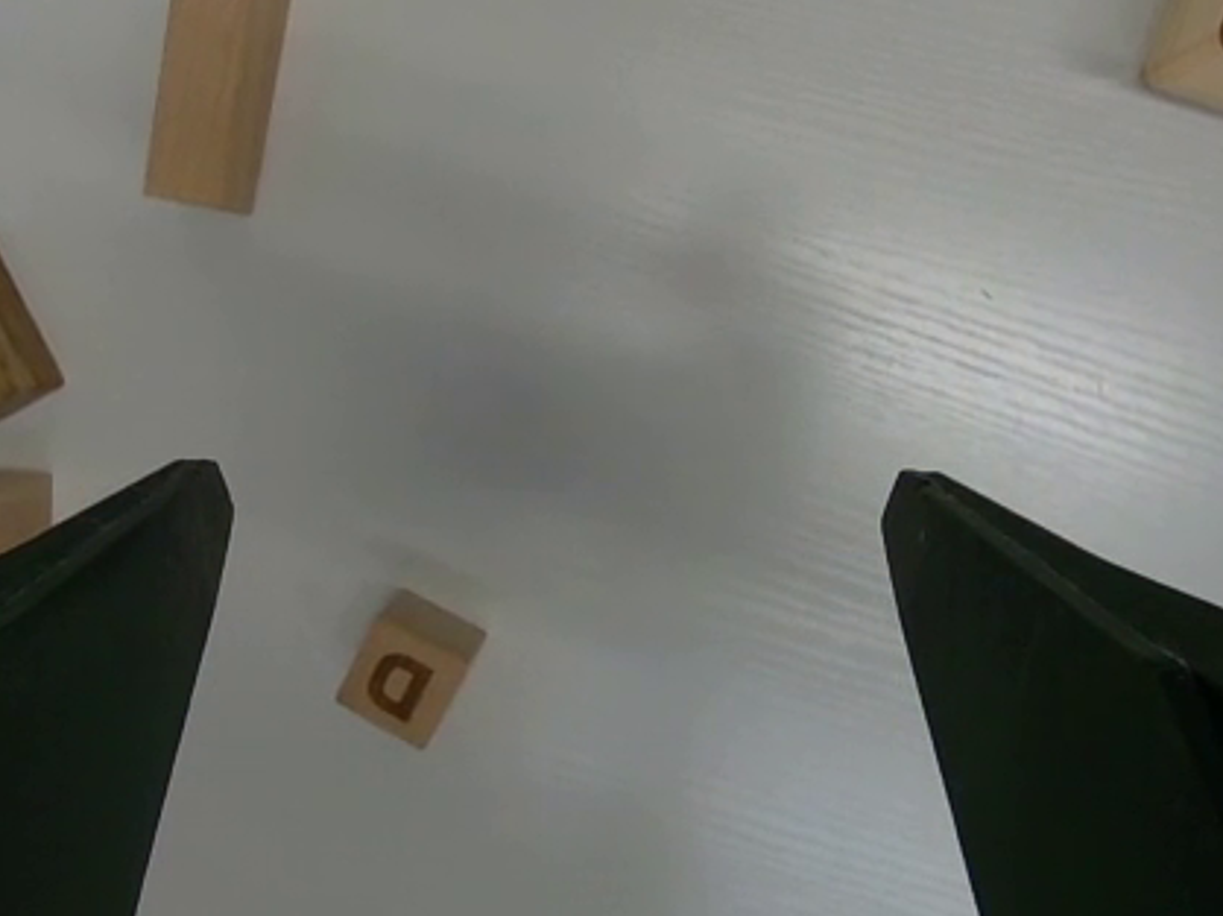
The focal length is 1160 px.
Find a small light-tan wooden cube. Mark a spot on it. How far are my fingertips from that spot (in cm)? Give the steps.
Where the fingertips would meet: pixel (547, 500), depth ≈ 14.9 cm
Small light-tan wooden cube: pixel (419, 648), depth ≈ 32.8 cm
Forward = object depth - fingertip depth = 32.8 - 14.9 = 17.9 cm
Right of the fingertips ≈ -4.0 cm
Down from the fingertips ≈ 6.8 cm
Straight-line distance = sqrt(forward^2 + right^2 + down^2) = sqrt(17.9^2 + (-4.0)^2 + 6.8^2) = 19.6 cm
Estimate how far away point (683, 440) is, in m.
0.342
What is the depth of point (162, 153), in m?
0.330
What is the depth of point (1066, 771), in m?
0.095
